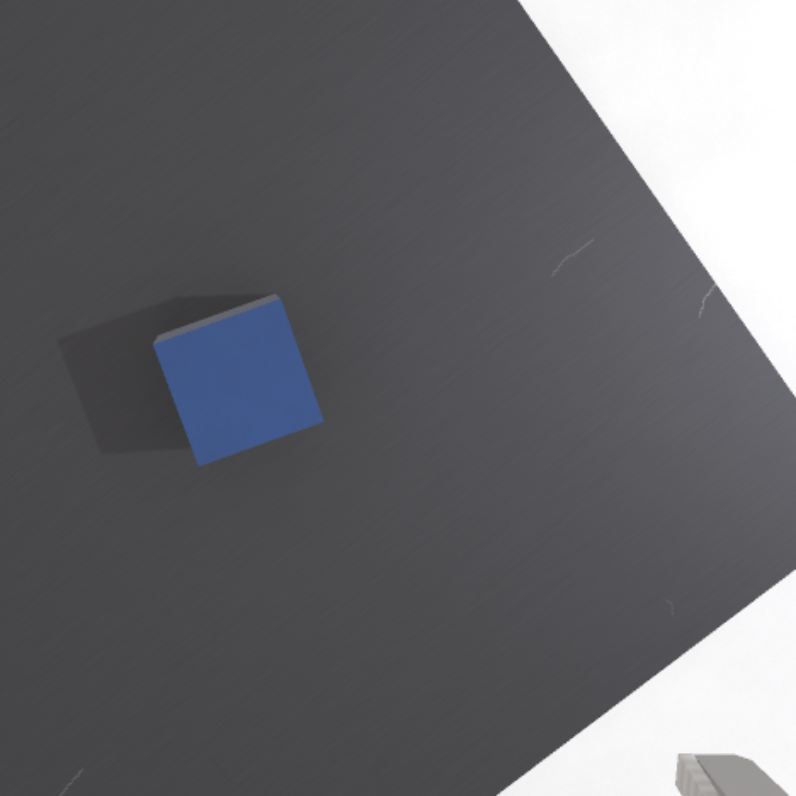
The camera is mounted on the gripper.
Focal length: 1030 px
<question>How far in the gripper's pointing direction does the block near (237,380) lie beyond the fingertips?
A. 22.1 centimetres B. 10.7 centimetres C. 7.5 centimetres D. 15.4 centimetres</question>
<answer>D. 15.4 centimetres</answer>
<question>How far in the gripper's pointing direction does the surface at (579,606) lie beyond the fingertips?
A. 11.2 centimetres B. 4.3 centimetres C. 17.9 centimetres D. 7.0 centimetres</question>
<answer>C. 17.9 centimetres</answer>
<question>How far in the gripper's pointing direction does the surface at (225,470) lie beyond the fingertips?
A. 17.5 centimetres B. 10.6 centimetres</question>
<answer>A. 17.5 centimetres</answer>
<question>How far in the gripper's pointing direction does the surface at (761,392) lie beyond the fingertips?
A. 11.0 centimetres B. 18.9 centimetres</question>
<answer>B. 18.9 centimetres</answer>
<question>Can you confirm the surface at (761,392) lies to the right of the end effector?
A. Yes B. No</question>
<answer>A. Yes</answer>
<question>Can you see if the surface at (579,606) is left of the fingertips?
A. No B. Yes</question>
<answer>A. No</answer>
